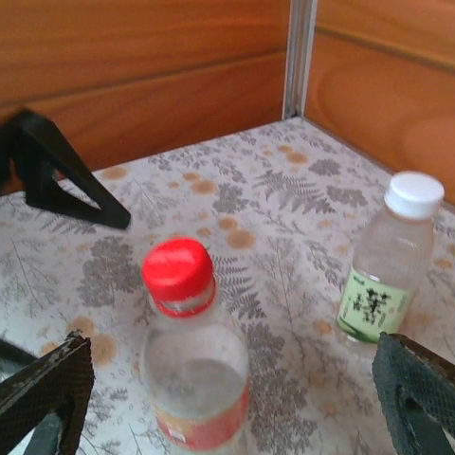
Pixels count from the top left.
Query: The white cap at (x=413, y=196) and the short bottle at (x=194, y=354): which one is closer to the gripper's fingertips?
Result: the short bottle
Query: If someone dragged the white cap at (x=413, y=196) to the red cap at (x=178, y=267), would that drag bring the object closer to the camera or farther from it?
Result: closer
Query: Would the fingertips end up short of the green-yellow label at (x=373, y=307) if the gripper moved forward exactly 40 centimetres?
Result: nope
Query: is the red cap at (x=178, y=267) down or up from the white cap at (x=413, y=196) in the frame
Result: down
Query: Horizontally, relative to the green-yellow label at (x=373, y=307), is the red cap at (x=178, y=267) left or right in the picture?
Result: left
